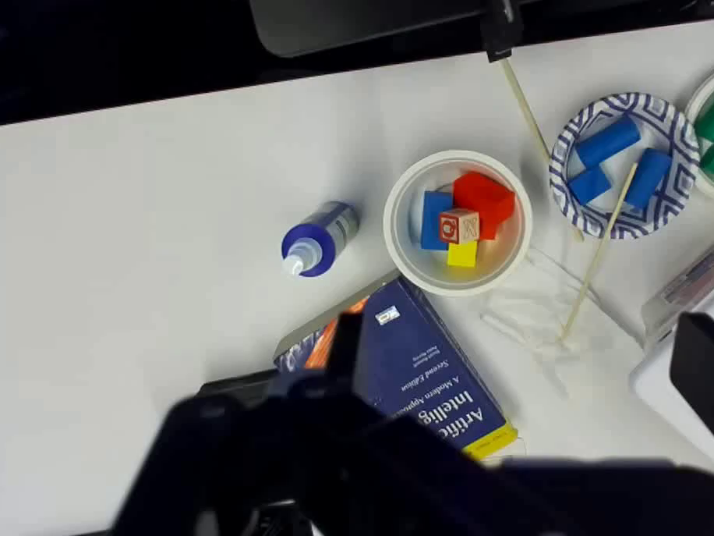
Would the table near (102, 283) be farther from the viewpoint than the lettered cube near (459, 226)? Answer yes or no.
Yes.
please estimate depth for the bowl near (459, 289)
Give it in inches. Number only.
24.2
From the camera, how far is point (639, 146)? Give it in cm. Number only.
58.6
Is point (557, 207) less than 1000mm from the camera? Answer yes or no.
Yes.
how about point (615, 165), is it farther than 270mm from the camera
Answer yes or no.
Yes.
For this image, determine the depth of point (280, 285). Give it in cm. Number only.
69.9
